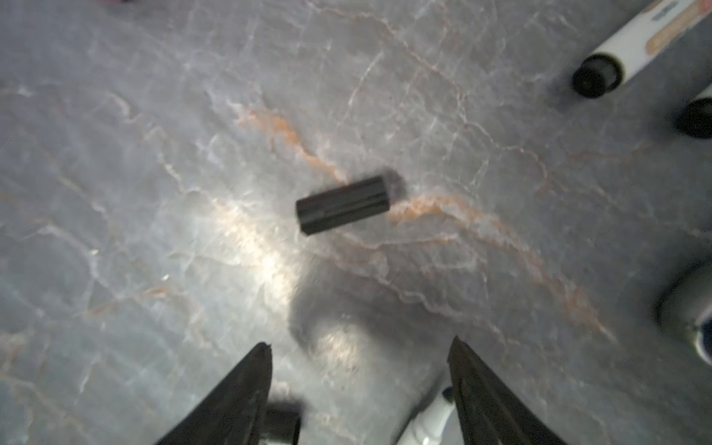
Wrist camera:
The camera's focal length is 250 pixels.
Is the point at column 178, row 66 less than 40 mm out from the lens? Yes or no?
No.
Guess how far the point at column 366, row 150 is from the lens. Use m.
Roughly 0.098 m.
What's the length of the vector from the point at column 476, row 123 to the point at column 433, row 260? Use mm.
Roughly 52 mm.
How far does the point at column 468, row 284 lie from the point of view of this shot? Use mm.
Roughly 102 mm.
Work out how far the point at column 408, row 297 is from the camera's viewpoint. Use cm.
Roughly 10.5 cm.
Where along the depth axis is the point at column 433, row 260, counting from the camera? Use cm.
Roughly 10.2 cm.
